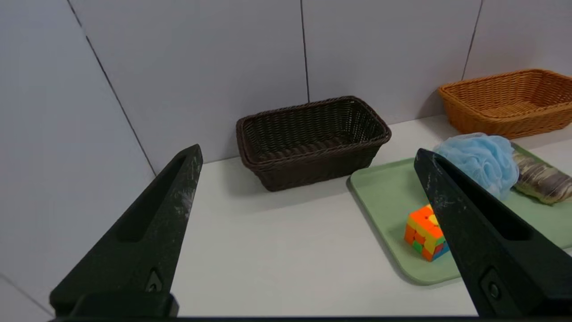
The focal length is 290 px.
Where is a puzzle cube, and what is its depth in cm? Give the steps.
Location: (423, 234)
Edge pixels: (413, 212), (434, 259)
Span in pixels = sqrt((434 - 413)^2 + (259 - 212)^2) = 51 px
True span ≈ 7.4 cm
Depth = focal length * true span / span in pixels = 290 * 7.4 / 51 = 42.1 cm
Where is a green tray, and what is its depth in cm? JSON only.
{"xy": [386, 186], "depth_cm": 57.6}
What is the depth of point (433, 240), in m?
0.41
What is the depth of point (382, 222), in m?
0.51
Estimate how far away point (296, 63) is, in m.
0.62
